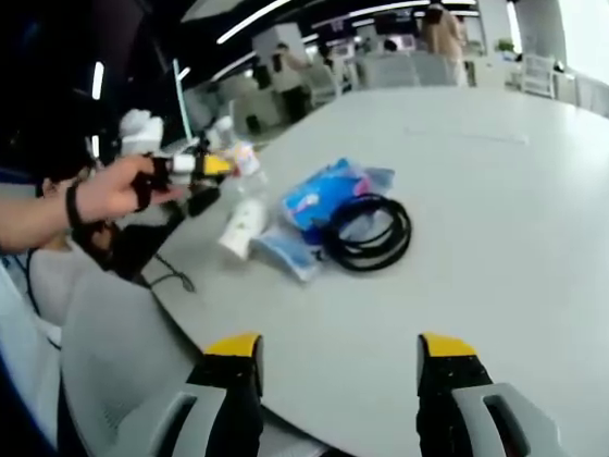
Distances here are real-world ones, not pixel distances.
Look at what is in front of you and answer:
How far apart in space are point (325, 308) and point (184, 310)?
0.737 ft

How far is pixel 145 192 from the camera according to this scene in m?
0.284

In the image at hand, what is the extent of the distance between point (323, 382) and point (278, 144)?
672 mm

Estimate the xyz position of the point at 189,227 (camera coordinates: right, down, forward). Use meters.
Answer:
(-0.273, -0.003, 0.499)

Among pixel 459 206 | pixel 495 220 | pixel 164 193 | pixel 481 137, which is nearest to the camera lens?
pixel 495 220

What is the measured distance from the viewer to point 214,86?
3690 millimetres

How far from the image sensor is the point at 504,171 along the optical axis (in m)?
0.266

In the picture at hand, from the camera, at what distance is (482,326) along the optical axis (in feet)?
0.478

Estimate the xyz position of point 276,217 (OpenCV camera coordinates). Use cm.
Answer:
(-4.7, -1.9, 39.0)

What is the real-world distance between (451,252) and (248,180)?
35.8 cm

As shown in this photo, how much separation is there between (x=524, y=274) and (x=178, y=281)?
0.502 metres

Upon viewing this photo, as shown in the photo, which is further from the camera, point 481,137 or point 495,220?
point 481,137

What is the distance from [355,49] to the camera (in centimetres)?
267.6

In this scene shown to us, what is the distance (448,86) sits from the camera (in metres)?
0.722

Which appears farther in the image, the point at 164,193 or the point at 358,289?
the point at 164,193

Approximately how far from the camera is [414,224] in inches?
10.46

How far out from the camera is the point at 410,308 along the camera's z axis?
7.58 inches

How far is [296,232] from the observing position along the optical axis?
12.85 inches

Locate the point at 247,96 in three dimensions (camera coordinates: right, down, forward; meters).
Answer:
(-1.125, -2.445, 3.713)

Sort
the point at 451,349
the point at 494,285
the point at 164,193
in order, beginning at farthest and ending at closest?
the point at 164,193 > the point at 494,285 > the point at 451,349

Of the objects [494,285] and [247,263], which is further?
[247,263]

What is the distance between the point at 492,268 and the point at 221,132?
44.9 cm

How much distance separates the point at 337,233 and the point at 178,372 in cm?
28.6
